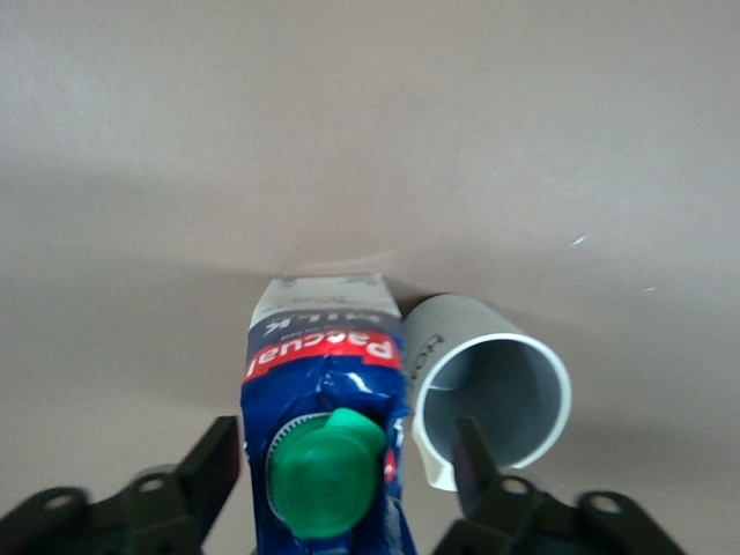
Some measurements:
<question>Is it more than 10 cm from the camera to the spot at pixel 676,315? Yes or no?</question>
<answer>Yes</answer>
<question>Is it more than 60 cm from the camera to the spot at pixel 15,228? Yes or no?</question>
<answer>No</answer>
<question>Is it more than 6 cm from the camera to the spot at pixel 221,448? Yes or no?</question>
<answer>Yes</answer>
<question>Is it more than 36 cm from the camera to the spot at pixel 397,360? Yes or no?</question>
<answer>No</answer>
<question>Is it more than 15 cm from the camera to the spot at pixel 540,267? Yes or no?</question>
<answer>Yes</answer>
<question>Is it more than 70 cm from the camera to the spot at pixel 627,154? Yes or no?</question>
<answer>No</answer>
